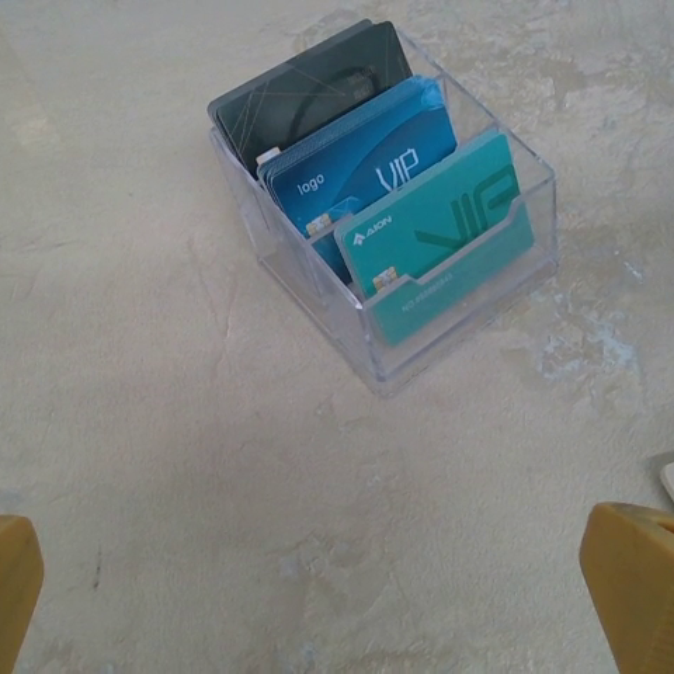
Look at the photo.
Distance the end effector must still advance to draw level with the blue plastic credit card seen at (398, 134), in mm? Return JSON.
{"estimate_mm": 169}
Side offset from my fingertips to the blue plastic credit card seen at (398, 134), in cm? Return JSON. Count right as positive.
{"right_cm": 3.8}
